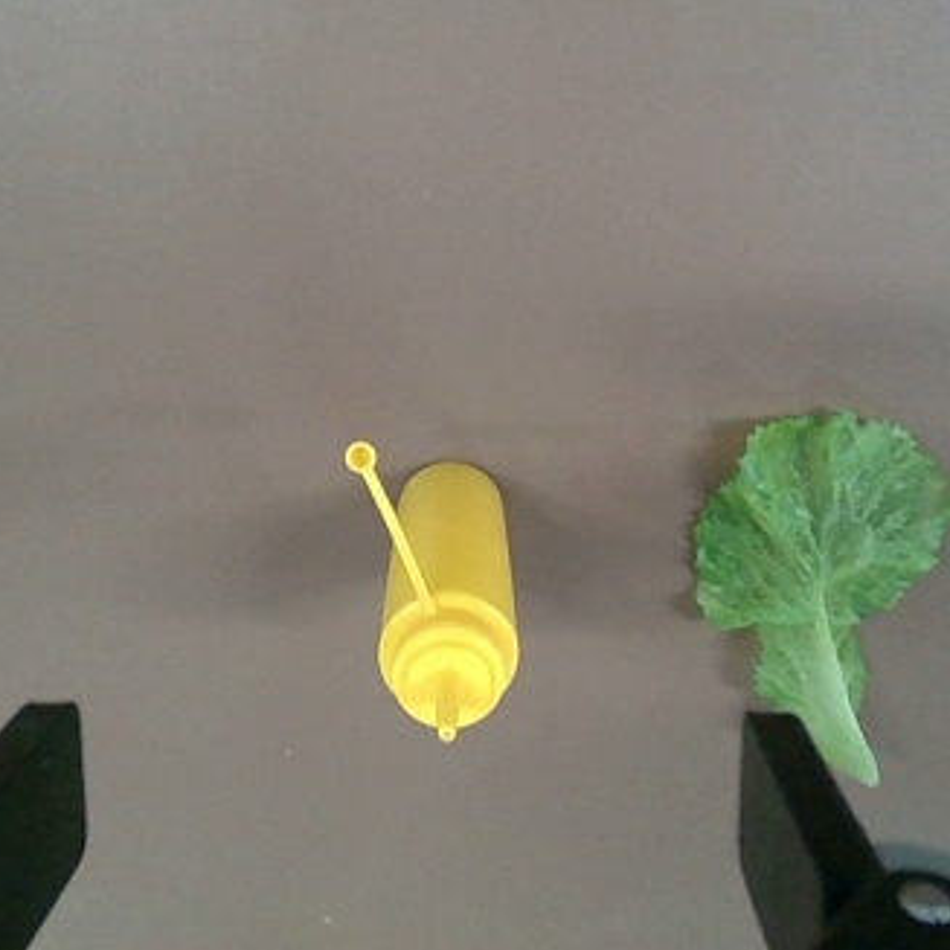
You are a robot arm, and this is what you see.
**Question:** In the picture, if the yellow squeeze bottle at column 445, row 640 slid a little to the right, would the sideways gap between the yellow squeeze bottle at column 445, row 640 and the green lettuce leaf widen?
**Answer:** no

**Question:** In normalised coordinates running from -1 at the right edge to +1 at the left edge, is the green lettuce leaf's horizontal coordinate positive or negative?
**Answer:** negative

